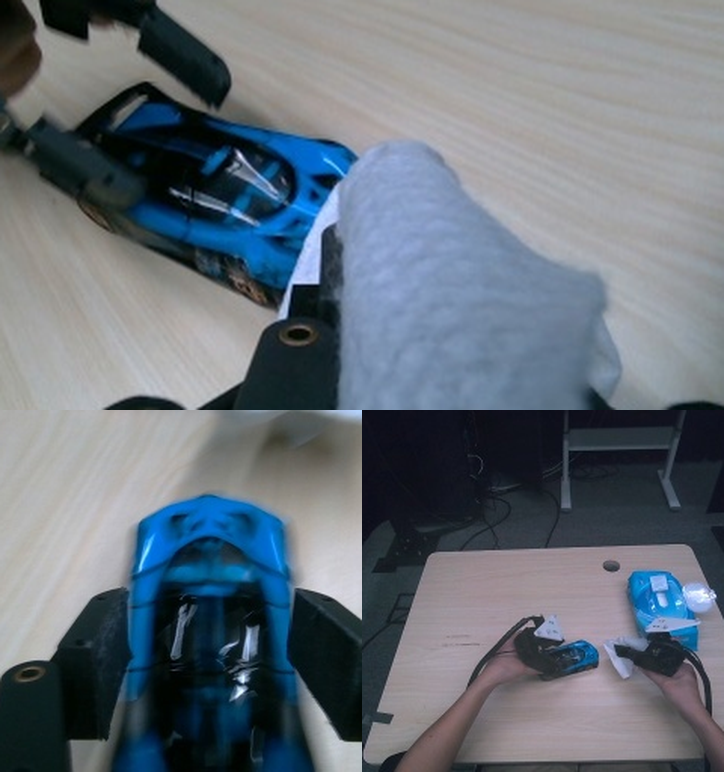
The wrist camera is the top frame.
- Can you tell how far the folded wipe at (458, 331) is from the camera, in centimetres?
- 6.7 centimetres from the camera.
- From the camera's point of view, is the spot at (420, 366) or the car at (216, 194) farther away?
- The car at (216, 194) is the more distant one.
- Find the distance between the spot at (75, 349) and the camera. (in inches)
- The depth is 6.9 inches.
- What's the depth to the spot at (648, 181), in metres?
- I'd estimate 0.184 metres.
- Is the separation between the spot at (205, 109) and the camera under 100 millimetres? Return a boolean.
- False
